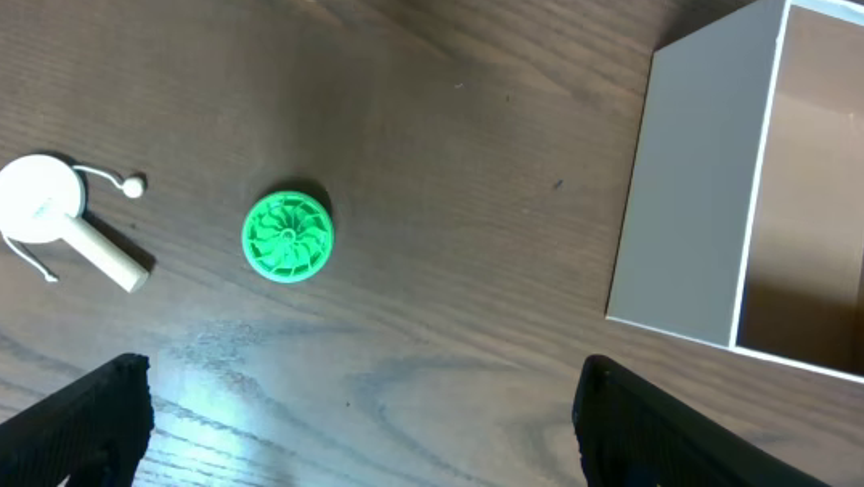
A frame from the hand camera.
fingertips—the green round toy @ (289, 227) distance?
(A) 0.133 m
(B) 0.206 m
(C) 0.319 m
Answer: B
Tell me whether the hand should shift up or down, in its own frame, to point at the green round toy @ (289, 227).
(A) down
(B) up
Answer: A
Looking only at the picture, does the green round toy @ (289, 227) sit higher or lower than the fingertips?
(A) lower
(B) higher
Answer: B
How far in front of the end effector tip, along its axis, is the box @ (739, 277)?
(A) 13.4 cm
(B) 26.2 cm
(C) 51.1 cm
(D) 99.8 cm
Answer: A
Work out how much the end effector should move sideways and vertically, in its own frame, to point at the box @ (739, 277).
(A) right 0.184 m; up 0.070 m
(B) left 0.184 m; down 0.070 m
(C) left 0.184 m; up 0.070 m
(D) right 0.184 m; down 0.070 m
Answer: D
